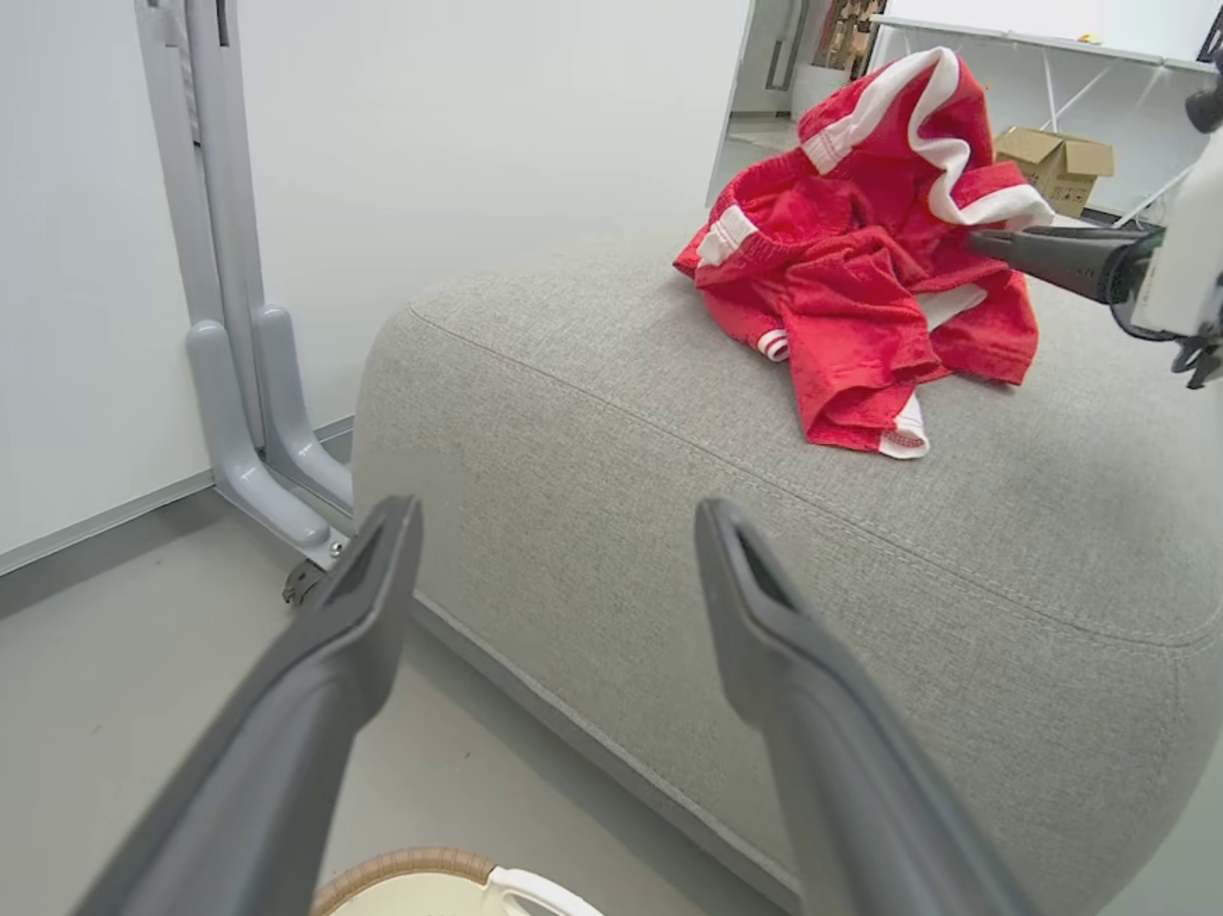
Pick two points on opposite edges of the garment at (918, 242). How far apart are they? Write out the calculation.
Real span ≈ 16.6 cm
Edge pixels: (769, 355), (1017, 169)
Span in pixels = √((1017 - 769)² + (355 - 169)²) = 310 px
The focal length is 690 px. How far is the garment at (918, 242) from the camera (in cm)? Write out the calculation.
Distance = focal length × real span / span in pixels = 690 × 16.6 / 310 = 36.9 cm
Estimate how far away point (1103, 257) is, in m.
0.286
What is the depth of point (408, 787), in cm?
53.1
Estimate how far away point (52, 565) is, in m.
0.678
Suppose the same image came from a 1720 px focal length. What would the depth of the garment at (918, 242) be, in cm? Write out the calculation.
Distance = focal length × real span / span in pixels = 1720 × 16.6 / 310 = 92.1 cm
